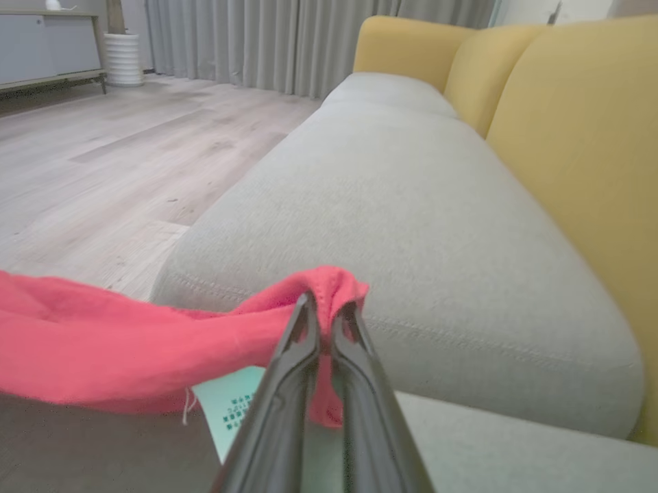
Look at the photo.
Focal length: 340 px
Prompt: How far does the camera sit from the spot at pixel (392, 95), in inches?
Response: It's about 56.8 inches away.

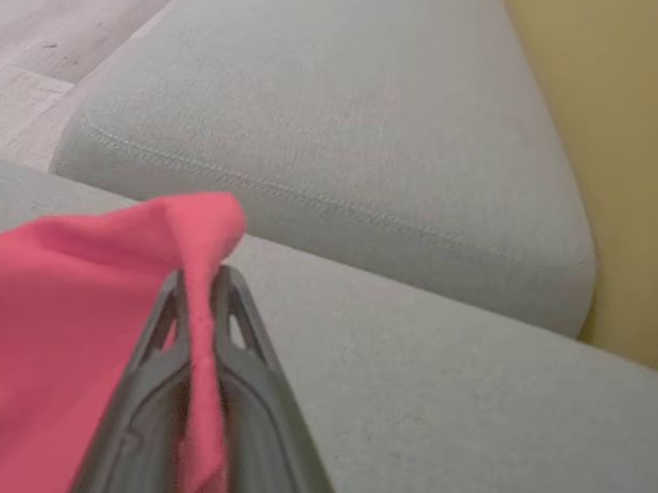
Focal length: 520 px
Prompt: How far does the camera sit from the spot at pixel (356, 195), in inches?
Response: It's about 19.5 inches away.

